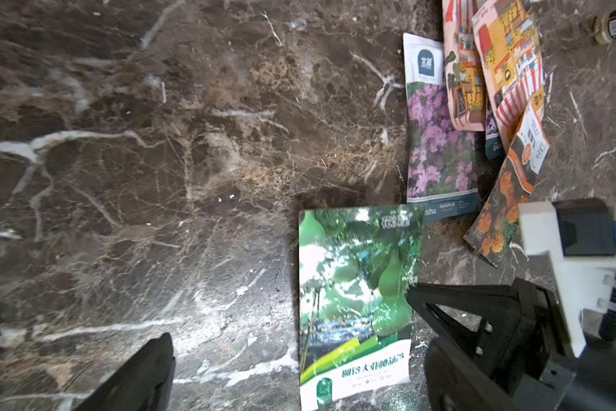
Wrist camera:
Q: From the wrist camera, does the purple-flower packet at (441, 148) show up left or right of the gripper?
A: right
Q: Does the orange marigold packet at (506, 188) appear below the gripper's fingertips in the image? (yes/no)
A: no
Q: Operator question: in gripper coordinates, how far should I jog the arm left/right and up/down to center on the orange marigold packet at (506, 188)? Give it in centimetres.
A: 25.3 right; 5.7 down
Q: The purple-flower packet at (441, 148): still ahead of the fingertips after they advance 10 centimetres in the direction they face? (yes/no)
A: yes
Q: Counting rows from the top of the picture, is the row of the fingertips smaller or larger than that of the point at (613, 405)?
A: smaller
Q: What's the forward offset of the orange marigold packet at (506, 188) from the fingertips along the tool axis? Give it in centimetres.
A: 24.1
